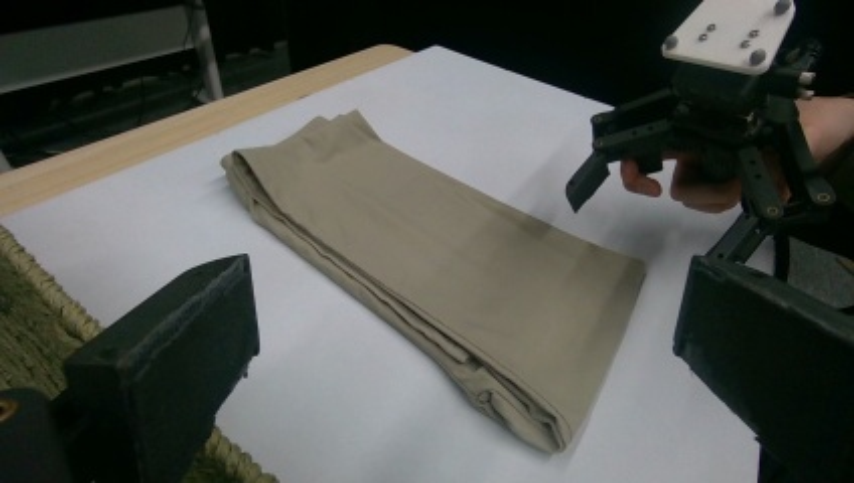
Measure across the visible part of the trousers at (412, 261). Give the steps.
Physical span ≈ 34.4 cm
Endpoints: (223, 162), (608, 364)
Span in pixels = √((608 − 223)² + (364 − 162)²) = 435 px
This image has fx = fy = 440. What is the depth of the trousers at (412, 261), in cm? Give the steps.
Depth = focal length × physical span ÷ span in pixels = 440 × 34.4 ÷ 435 = 34.8 cm
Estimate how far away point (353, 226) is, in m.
0.351
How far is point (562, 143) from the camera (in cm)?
50.4
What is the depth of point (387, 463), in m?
0.229
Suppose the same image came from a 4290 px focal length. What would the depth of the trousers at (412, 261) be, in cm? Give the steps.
Depth = focal length × physical span ÷ span in pixels = 4290 × 34.4 ÷ 435 = 339.3 cm
